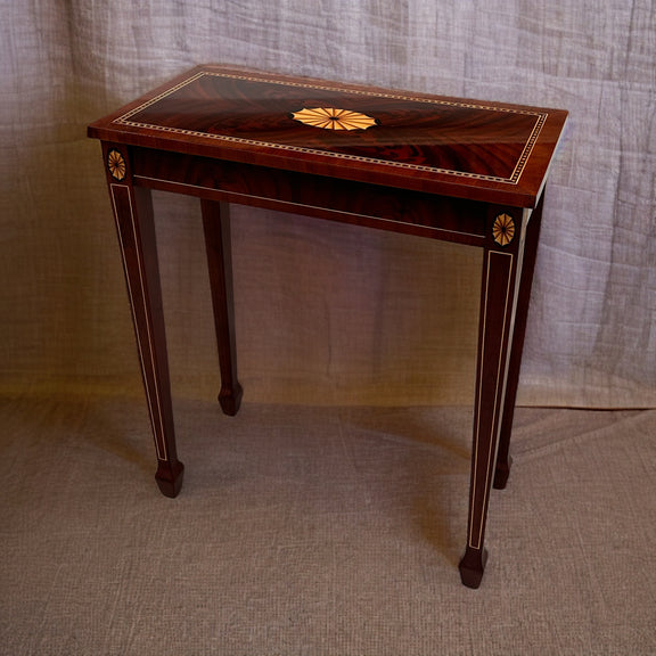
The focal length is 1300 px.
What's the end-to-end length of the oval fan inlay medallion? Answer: 0.4 feet.
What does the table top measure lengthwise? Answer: 2.1 feet.
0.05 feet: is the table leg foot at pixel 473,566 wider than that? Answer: Yes.
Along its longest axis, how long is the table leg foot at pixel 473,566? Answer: 0.2 feet.
